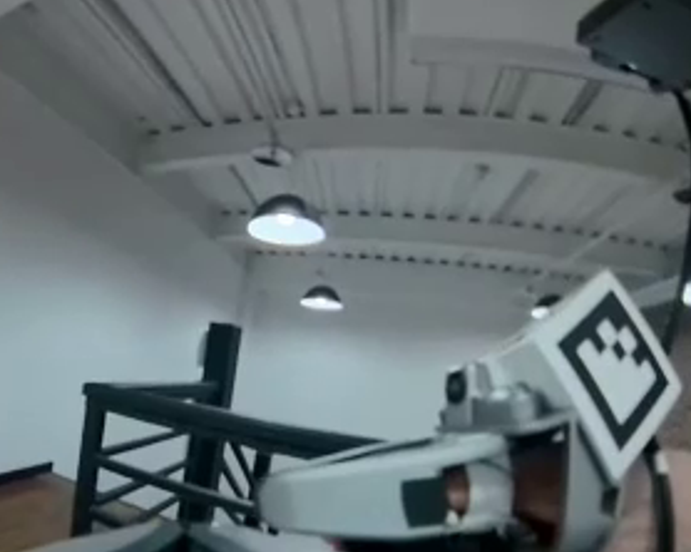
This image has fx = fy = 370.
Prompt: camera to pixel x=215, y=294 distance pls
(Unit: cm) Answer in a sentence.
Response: The distance between the lens and pixel x=215, y=294 is 528.3 centimetres.

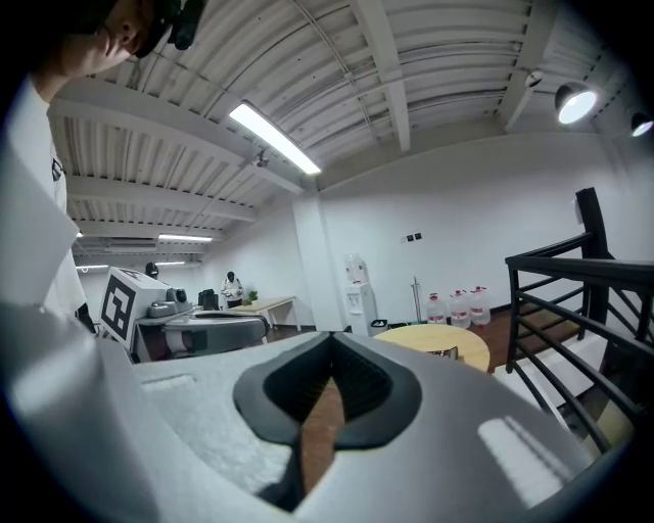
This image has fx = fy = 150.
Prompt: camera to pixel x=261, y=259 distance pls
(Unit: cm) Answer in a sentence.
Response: The distance between the lens and pixel x=261, y=259 is 340.2 centimetres.

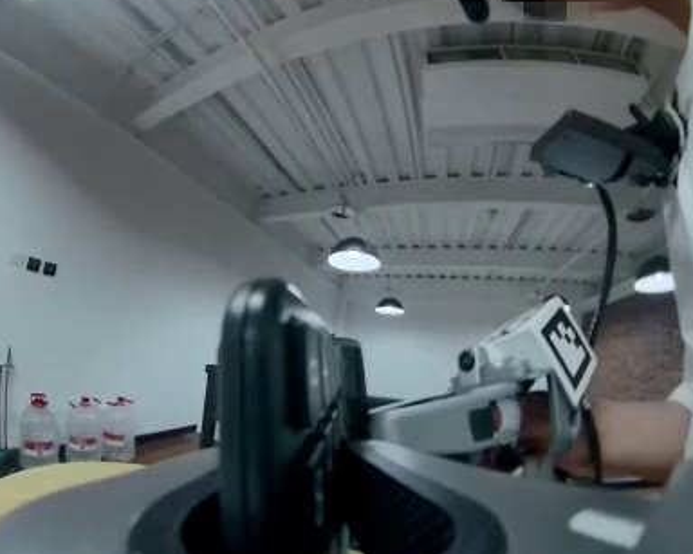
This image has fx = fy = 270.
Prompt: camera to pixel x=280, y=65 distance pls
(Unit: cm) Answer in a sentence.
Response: The distance between the lens and pixel x=280, y=65 is 172.9 centimetres.

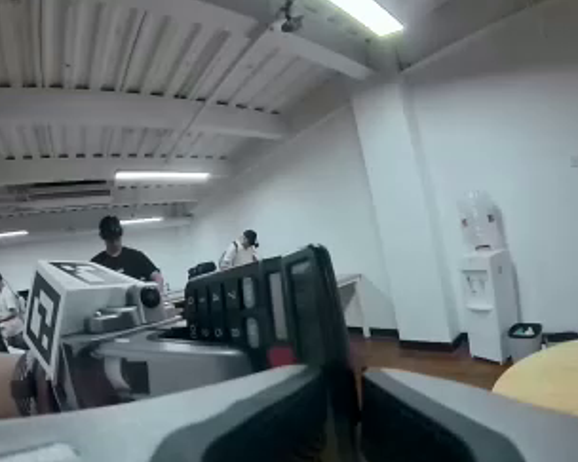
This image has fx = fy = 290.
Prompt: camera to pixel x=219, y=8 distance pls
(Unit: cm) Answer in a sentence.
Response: The distance between the lens and pixel x=219, y=8 is 167.4 centimetres.

